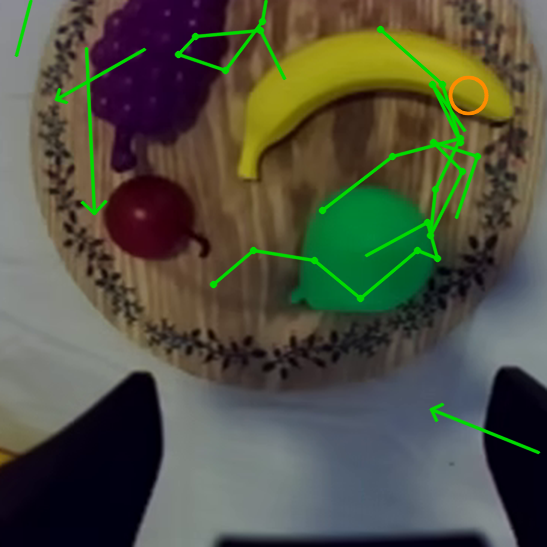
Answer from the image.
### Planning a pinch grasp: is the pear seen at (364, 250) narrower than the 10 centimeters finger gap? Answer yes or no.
yes

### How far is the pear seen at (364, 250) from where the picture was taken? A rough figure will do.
31 centimeters

